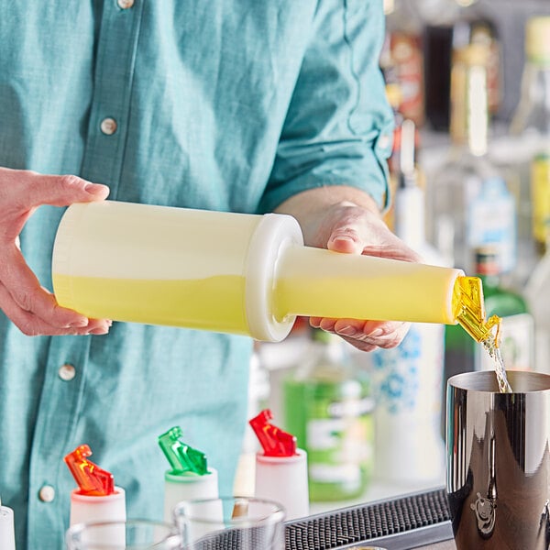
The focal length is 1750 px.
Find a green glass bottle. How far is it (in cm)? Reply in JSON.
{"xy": [331, 419], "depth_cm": 222.5}
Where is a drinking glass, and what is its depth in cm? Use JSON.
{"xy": [231, 523], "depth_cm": 119.0}
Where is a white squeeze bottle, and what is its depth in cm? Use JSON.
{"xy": [239, 274], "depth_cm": 135.8}
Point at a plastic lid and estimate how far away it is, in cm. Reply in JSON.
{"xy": [265, 275], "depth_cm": 135.1}
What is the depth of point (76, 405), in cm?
176.4
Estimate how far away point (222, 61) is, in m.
1.770
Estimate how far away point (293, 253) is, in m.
1.373
